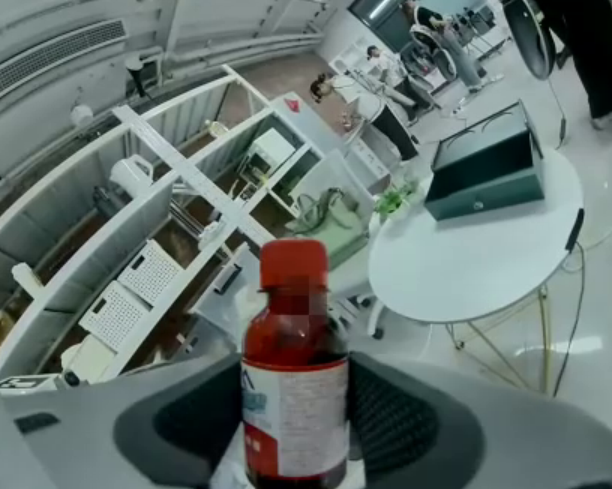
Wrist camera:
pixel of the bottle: column 296, row 380
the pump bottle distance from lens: Not in this picture.
